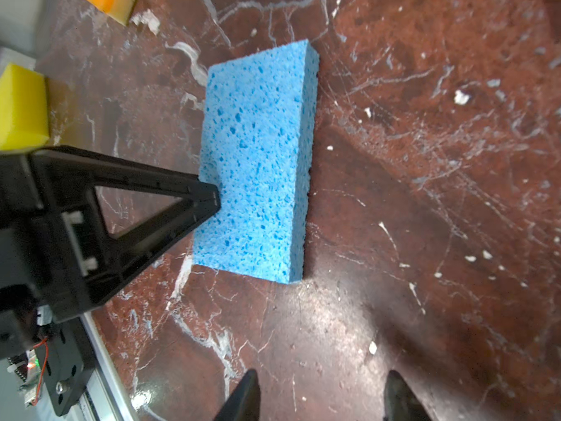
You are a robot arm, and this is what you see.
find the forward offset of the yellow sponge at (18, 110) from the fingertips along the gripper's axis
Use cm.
Roughly 27.3 cm ahead of the tips.
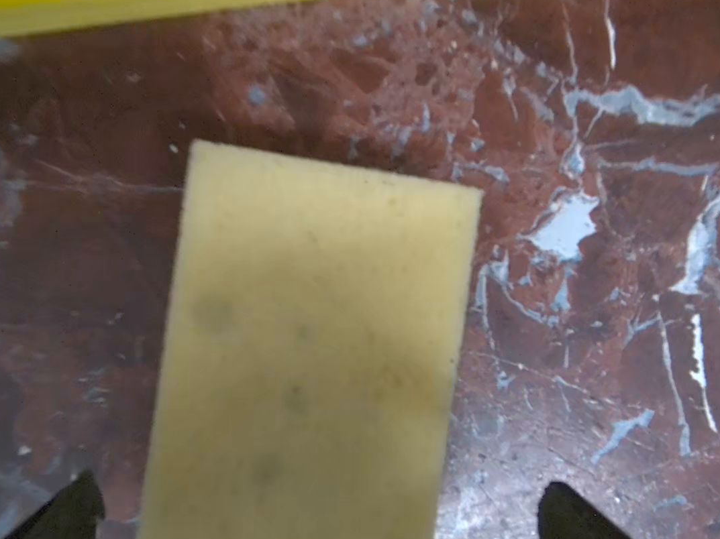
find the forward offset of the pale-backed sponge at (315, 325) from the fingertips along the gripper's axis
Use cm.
Roughly 2.5 cm ahead of the tips.
